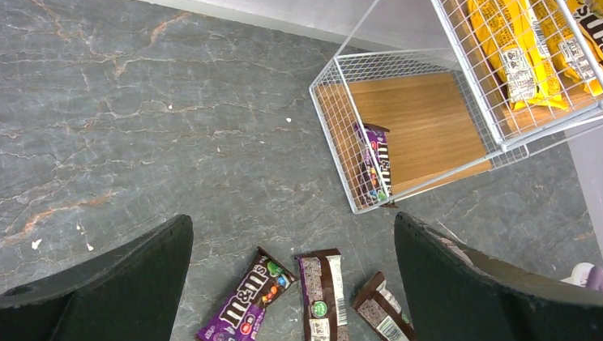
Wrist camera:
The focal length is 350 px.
Prompt: What's farther from the viewpoint: point <254, 300> or point <232, 189>?
Response: I think point <232, 189>.

Prompt: Which of these is closer to the viewer: point <224, 6> or point <528, 299>?
Response: The closer one is point <528, 299>.

Prompt: What's the straight distance from point <420, 111> over to point <528, 299>?
Response: roughly 556 mm

Prompt: Find the depth of point <304, 173>.
Response: Approximately 480 mm.

Prompt: depth from camera for point <6, 230>
Response: It's about 333 mm away.

Prompt: What's the camera's distance to point <420, 111>?
Response: 584 mm.

